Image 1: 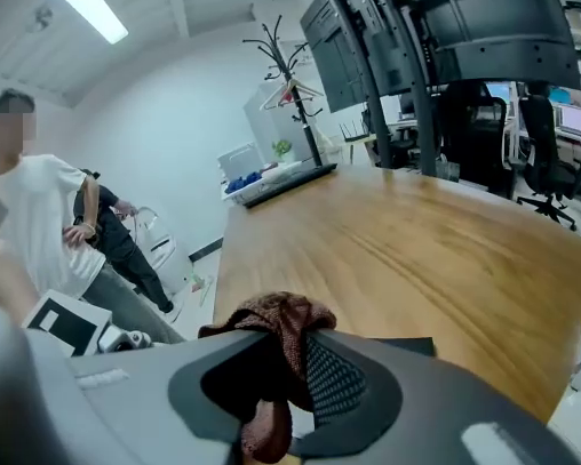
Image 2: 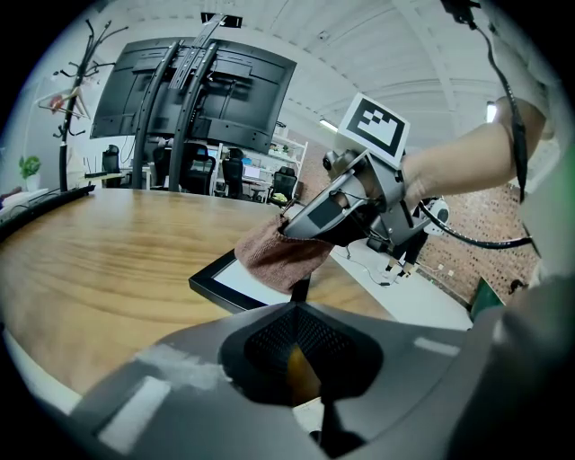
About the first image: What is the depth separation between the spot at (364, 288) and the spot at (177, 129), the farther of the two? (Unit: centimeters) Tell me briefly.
Depth difference is 148.8 cm.

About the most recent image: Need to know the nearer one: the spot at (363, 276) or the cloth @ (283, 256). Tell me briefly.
Should be the cloth @ (283, 256).

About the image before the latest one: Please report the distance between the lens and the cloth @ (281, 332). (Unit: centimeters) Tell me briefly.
About 9.2 cm.

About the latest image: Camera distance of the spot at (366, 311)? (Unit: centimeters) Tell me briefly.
The camera is 14.0 cm from the spot at (366, 311).

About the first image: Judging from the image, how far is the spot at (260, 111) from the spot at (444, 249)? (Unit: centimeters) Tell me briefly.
Around 186.8 cm.

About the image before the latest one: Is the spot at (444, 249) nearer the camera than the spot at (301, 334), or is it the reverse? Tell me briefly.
It looks like the spot at (301, 334) is nearer.

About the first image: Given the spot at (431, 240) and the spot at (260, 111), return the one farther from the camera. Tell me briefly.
That's the spot at (260, 111).

